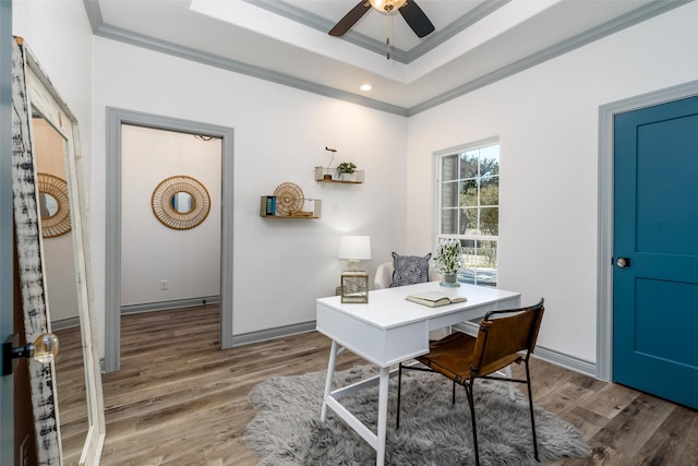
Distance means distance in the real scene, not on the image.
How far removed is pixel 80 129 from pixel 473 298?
2.71 m

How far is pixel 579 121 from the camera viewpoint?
280 cm

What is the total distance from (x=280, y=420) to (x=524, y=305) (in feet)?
7.86

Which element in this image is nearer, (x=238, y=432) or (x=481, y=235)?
(x=238, y=432)

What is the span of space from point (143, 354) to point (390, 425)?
7.99 feet

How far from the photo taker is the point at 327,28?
3115mm

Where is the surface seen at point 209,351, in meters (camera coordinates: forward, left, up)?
(3.20, 1.32, -1.13)

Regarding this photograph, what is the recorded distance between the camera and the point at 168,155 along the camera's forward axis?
4754mm

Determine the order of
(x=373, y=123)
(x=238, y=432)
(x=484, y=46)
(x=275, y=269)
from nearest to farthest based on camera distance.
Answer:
(x=238, y=432) < (x=484, y=46) < (x=275, y=269) < (x=373, y=123)

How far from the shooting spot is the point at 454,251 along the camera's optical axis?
2.38 meters

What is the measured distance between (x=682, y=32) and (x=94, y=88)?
430 centimetres

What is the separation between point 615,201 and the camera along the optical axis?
102 inches

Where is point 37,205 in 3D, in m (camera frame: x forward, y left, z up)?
(1.09, 1.01, 0.09)

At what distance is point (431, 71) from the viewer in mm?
3412

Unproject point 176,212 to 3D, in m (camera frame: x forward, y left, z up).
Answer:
(4.86, 2.50, 0.30)

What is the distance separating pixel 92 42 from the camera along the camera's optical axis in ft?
8.62

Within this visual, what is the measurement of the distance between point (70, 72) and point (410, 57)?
2959 mm

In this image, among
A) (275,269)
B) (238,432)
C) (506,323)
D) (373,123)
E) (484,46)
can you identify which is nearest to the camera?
(506,323)

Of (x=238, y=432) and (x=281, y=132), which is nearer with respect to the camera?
(x=238, y=432)

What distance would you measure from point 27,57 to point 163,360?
262 cm

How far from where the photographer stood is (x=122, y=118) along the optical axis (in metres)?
2.77

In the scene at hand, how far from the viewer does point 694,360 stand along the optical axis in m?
2.25

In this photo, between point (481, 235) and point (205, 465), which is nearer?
point (205, 465)
